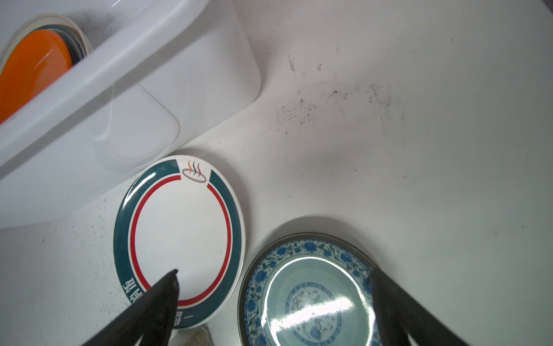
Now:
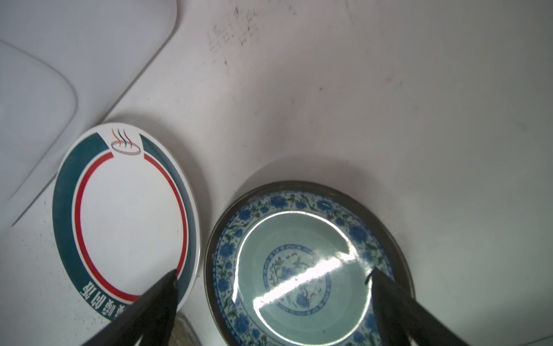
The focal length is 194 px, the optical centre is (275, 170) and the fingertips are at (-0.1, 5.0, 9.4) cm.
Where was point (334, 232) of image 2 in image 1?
[349, 281]
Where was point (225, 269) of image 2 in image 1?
[256, 292]
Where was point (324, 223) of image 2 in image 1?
[342, 272]
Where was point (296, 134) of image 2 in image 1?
[331, 198]
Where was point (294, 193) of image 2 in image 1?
[325, 243]
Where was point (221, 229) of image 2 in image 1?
[261, 258]
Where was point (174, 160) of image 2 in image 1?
[234, 194]
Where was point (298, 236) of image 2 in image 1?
[320, 277]
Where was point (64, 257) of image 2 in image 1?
[116, 251]
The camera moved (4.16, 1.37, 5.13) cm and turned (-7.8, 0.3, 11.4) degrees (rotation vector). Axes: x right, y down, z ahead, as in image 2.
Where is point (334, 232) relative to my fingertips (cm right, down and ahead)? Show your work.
Match in image 1: (349, 281)
Lens distortion: small
With the camera's turn undone = (349, 281) rotated by (7.8, -0.3, -11.4) degrees = (360, 233)
Disparity in x = 360 - 334 = 26 px
Pixels from centre = 360 - 275 = 85 px
Depth = (focal length · move right - pixels from centre · move ahead) / disparity = (194 · 4.16 - 85 · 5.13) / 26 = (807.04 - 436.05) / 26 = 370.99 / 26 = 14.3 cm
Right of the camera ≈ 4.3 cm
Down from the camera ≈ 4.3 cm
Offset = (right, down, depth) - fingertips = (4.3, 4.3, 14.3) - (-0.1, 5.0, 9.4) = (4.4, -0.7, 4.9) cm
Is that point where the fingertips would close? no
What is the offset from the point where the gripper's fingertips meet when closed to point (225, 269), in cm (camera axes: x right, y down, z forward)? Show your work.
Match in image 1: (256, 292)
Lens distortion: small
With the camera's turn undone = (256, 292) rotated by (7.8, -0.3, -11.4) degrees = (277, 259)
Disparity in x = 277 - 225 = 52 px
Pixels from centre = 277 - 275 = 2 px
Depth = (focal length · move right - pixels from centre · move ahead) / disparity = (194 · 4.16 - 2 · 5.13) / 52 = (807.04 - 10.26) / 52 = 796.78 / 52 = 15.3 cm
Right of the camera ≈ -3.9 cm
Down from the camera ≈ 7.4 cm
Offset = (right, down, depth) - fingertips = (-3.9, 7.4, 15.3) - (-0.1, 5.0, 9.4) = (-3.8, 2.4, 5.9) cm
Is that point where the fingertips would close? no
